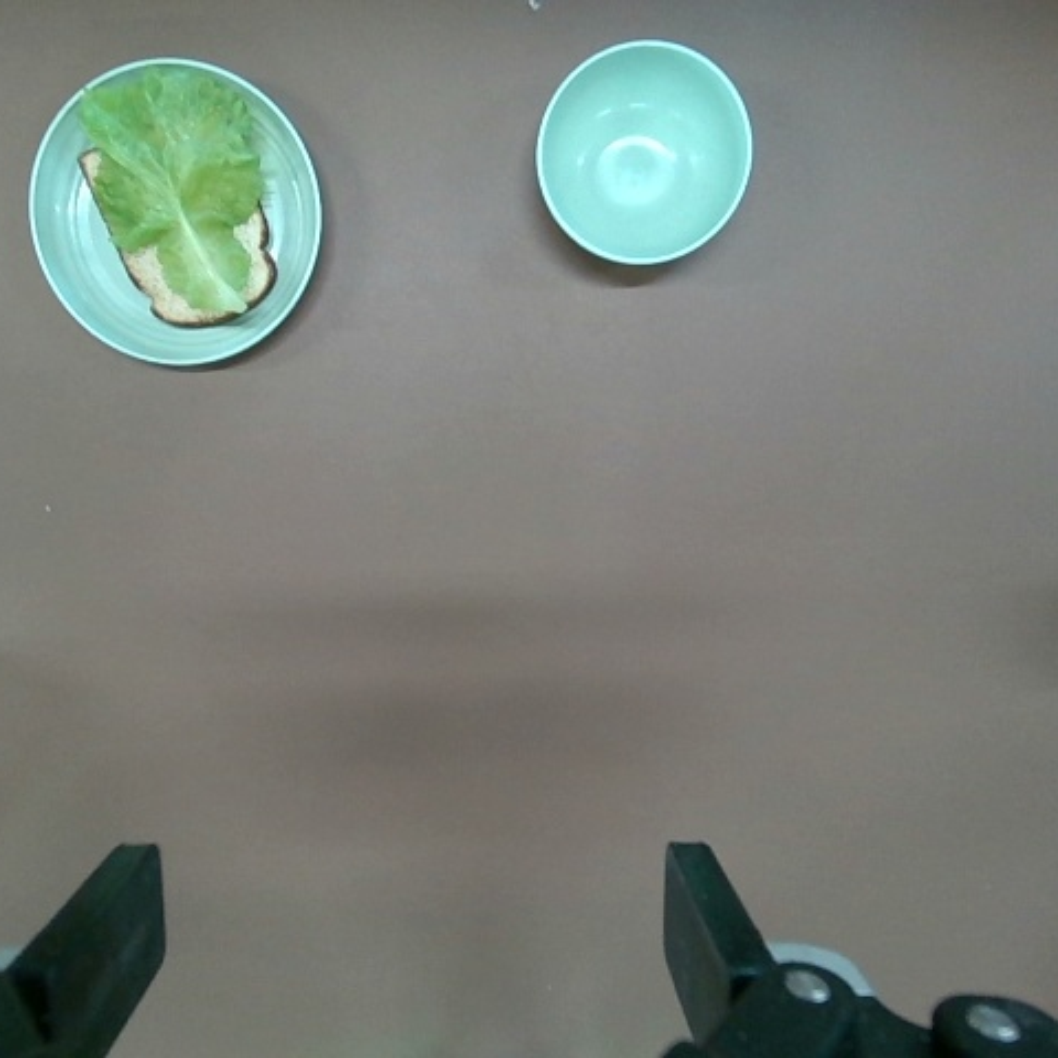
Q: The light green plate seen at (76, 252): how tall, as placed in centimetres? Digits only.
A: 2.1
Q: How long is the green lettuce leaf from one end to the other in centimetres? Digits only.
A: 16.2
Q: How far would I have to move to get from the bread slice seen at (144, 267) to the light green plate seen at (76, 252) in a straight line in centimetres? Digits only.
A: 5.4
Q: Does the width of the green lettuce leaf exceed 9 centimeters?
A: Yes
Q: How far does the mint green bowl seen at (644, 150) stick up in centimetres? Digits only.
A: 4.2
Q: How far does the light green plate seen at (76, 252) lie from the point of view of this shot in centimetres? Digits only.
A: 59.2
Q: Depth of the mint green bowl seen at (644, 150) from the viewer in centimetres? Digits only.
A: 57.3
